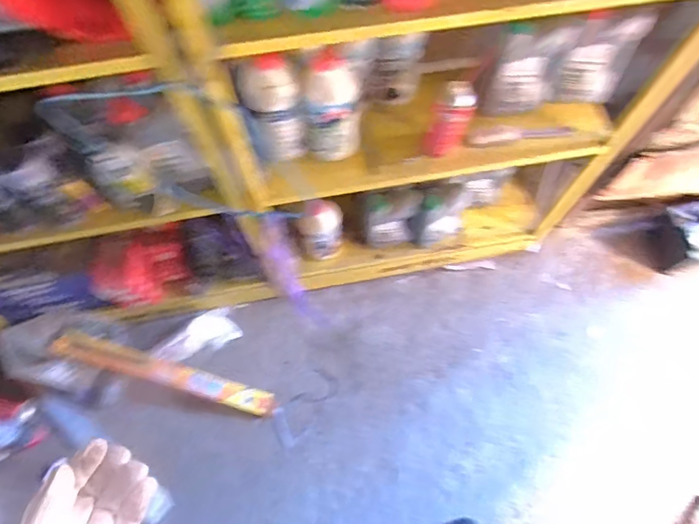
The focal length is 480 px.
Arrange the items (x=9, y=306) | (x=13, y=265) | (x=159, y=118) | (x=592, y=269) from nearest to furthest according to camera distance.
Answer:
(x=159, y=118) < (x=13, y=265) < (x=9, y=306) < (x=592, y=269)

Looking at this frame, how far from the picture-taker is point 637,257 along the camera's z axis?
54.33 inches

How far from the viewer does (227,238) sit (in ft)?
4.10

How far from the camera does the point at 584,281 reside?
55.70 inches

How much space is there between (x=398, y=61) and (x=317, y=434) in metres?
0.99

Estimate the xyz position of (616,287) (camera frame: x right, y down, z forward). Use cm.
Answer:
(81.1, 7.7, 142.2)

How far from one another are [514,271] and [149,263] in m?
1.05

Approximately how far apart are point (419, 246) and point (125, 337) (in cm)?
87.2

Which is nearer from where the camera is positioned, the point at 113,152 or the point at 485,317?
the point at 113,152

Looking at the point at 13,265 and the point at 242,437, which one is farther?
the point at 242,437

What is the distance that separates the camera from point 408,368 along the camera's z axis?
1356mm

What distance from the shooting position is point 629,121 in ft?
2.96

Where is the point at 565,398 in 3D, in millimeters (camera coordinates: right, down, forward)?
(578, 366, 1258)

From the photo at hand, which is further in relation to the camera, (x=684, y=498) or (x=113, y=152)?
(x=684, y=498)

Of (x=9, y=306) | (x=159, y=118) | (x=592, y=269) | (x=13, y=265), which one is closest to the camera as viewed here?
(x=159, y=118)

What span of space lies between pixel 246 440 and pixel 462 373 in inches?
25.22

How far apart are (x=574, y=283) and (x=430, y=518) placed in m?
0.78

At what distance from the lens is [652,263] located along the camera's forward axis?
135.0 centimetres

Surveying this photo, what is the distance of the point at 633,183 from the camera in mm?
1175

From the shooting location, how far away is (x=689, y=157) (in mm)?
1086

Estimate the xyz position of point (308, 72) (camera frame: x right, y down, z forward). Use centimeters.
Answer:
(-6.8, -32.3, 81.3)

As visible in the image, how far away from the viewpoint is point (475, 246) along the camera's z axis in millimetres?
1374

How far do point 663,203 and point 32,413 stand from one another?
1.85m
